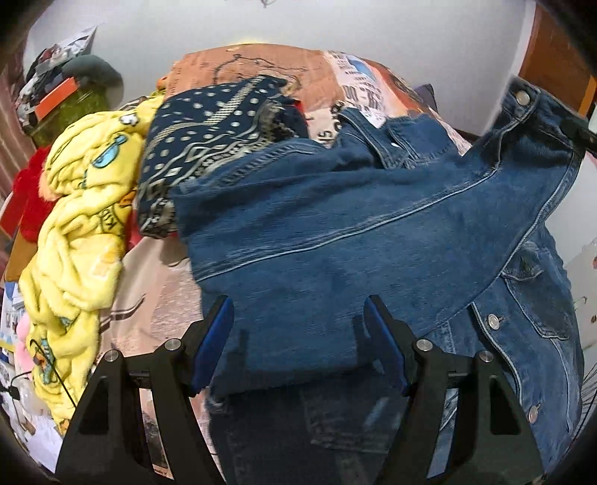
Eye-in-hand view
What distance is the spot at (294, 244) from the camera at, in cm? Use a full sentence.
In this image, the depth of the spot at (294, 244) is roughly 17.8 centimeters.

Compare the spot at (216, 331) with the spot at (147, 186): which one is closer to the camera? Use a full sentence.
Between the spot at (216, 331) and the spot at (147, 186), the lens is nearest to the spot at (216, 331).

what's the real distance the blue denim jacket @ (335, 231) to the spot at (431, 91)
I need it in cm. Use a full sentence.
The vector from the blue denim jacket @ (335, 231) to the spot at (431, 91) has a length of 155.7 centimeters.

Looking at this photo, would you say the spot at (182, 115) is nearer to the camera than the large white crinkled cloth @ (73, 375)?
I can't find the large white crinkled cloth in this picture.

